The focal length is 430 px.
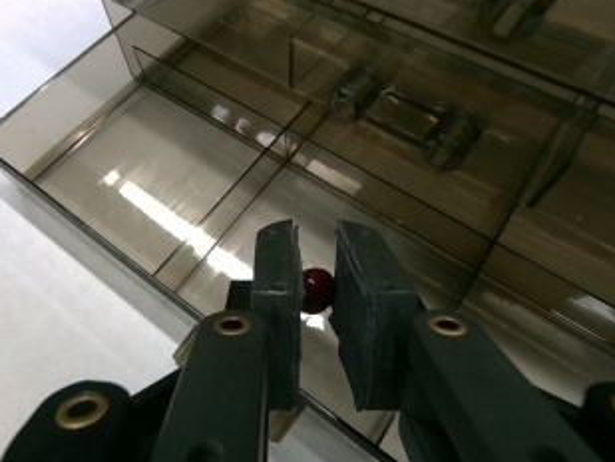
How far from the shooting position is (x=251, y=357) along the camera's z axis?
6.0cm

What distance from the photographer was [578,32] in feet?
0.245

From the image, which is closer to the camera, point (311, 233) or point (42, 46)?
point (311, 233)

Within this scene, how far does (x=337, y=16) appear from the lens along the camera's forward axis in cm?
9.9

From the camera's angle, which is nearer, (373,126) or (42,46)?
(373,126)

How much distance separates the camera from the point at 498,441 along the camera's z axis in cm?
4.8

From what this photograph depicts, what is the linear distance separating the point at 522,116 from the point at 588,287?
2.82 inches

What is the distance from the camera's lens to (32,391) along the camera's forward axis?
0.119 m

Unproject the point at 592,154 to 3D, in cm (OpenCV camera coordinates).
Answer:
(5.6, -1.5, 8.9)

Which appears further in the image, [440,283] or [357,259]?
[440,283]

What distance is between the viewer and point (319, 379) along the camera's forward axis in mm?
124

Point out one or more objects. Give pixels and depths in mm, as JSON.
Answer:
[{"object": "small dark red bead", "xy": [317, 285], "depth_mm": 91}]

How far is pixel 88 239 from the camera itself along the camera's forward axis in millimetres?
143

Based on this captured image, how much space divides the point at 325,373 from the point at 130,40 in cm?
13.5

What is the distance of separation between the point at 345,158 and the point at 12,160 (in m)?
0.114

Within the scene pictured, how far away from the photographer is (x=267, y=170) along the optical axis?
156 millimetres

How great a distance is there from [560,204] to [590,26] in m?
0.042

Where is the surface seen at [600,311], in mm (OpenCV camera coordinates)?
(85, 24, 132)
